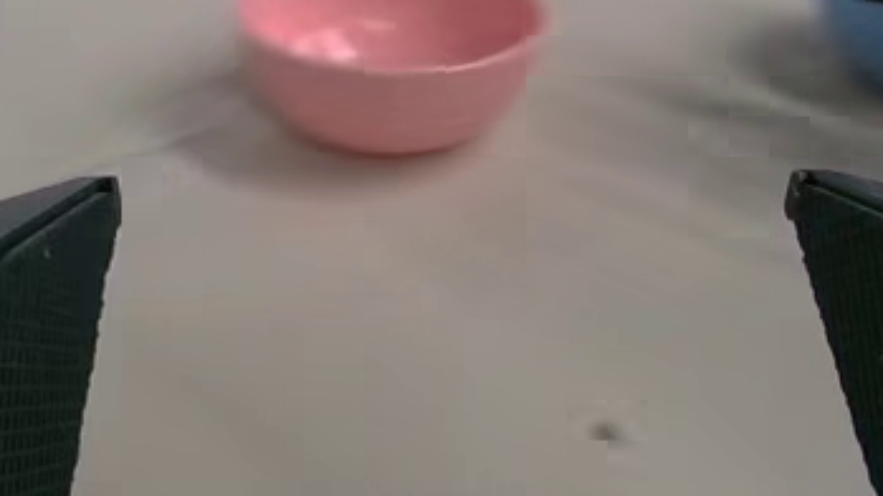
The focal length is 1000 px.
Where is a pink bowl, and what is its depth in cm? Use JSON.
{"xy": [418, 46], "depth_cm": 46.1}
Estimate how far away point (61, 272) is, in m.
0.085
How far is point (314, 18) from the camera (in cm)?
45.9
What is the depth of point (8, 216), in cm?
8.5
